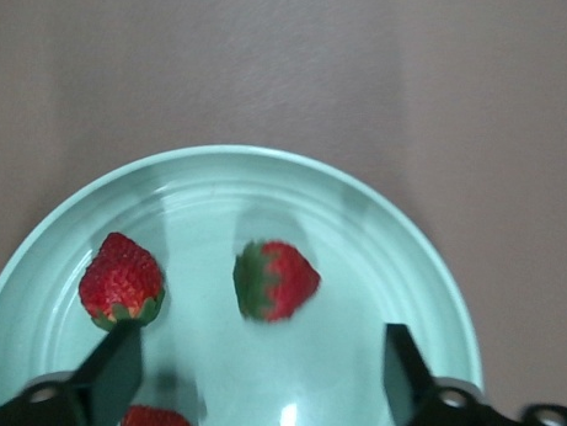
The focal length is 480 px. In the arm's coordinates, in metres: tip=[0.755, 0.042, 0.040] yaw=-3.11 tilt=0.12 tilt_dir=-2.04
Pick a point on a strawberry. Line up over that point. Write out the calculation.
Strawberry: pixel (277, 280)
Going straight down, the gripper lands at: (263, 321)
Gap right in the image ≈ 0.006 m
Gap up in the image ≈ 0.024 m
Image right, in the arm's axes = (cos(yaw), sin(yaw)) = (cos(-3.11), sin(-3.11)) = (-1.000, -0.032)
Image up, in the arm's axes = (-sin(yaw), cos(yaw)) = (0.032, -1.000)
Move = gap right · image right + gap up · image up = 0.006 · (-1.000, -0.032) + 0.024 · (0.032, -1.000) = (-0.005, -0.024) m
Target = tip + move = (0.755, 0.042) + (-0.005, -0.024) = (0.750, 0.018) m
Length of the move = √((-0.005)² + (-0.024)²) = 0.025 m
Lined up to begin with (within 0.02 m)? 0.025 ≥ 0.02, so no
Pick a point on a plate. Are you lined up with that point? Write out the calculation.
Plate: pixel (287, 392)
Going straight down, the gripper lands at: (263, 321)
Gap right in the image ≈ 0.010 m
Gap up in the image ≈ -0.031 m
Image right, in the arm's axes = (cos(yaw), sin(yaw)) = (cos(-3.11), sin(-3.11)) = (-1.000, -0.032)
Image up, in the arm's axes = (-sin(yaw), cos(yaw)) = (0.032, -1.000)
Move = gap right · image right + gap up · image up = 0.010 · (-1.000, -0.032) + (-0.031) · (0.032, -1.000) = (-0.011, 0.031) m
Target = tip + move = (0.755, 0.042) + (-0.011, 0.031) = (0.744, 0.073) m
Length of the move = √((-0.011)² + 0.031²) = 0.033 m
Lined up (within 0.02 m)? 0.033 ≥ 0.02, so no
